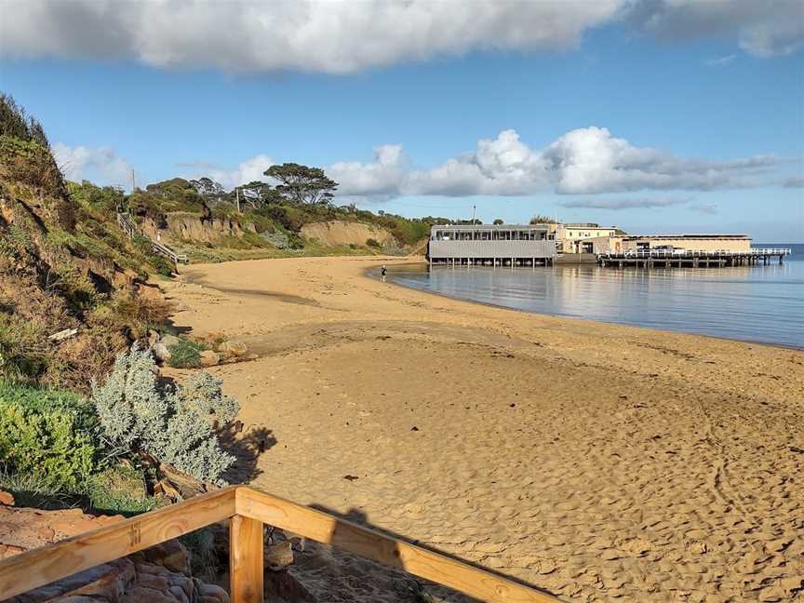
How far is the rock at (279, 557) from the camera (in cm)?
408.2
